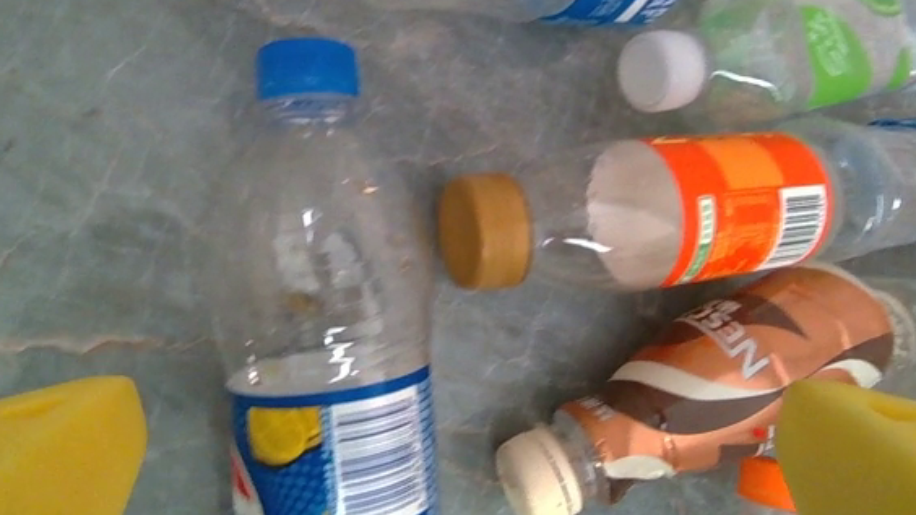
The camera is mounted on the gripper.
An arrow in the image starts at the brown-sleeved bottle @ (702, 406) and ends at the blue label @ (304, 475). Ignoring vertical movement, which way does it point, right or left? left
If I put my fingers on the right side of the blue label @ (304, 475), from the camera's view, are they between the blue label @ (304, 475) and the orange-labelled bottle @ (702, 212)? yes
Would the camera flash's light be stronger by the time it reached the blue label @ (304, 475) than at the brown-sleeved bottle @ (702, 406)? yes
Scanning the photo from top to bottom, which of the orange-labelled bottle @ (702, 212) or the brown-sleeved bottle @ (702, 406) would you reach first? the orange-labelled bottle
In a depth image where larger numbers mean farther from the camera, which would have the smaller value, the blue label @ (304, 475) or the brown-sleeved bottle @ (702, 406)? the blue label
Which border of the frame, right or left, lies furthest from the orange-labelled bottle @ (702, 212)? left
